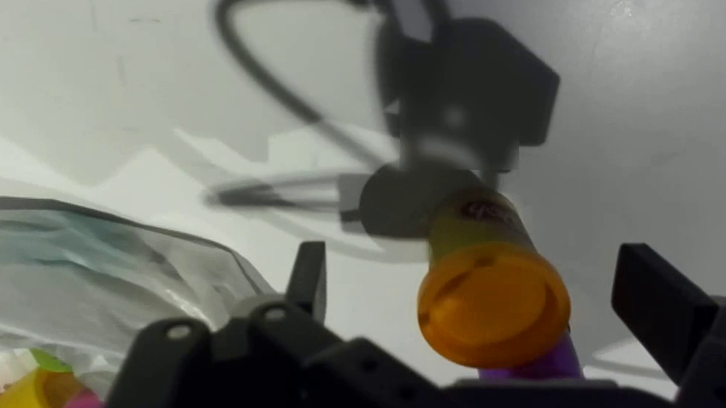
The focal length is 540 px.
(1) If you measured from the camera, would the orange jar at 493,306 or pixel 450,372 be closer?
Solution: The orange jar at 493,306 is closest.
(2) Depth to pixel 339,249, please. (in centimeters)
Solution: Around 24.5 centimeters.
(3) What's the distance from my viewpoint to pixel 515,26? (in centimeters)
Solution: Close to 18.8 centimeters.
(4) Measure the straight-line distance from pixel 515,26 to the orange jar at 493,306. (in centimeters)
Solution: They're about 9.9 centimeters apart.
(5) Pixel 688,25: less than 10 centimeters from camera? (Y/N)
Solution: N
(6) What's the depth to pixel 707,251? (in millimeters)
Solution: Around 230 millimeters.
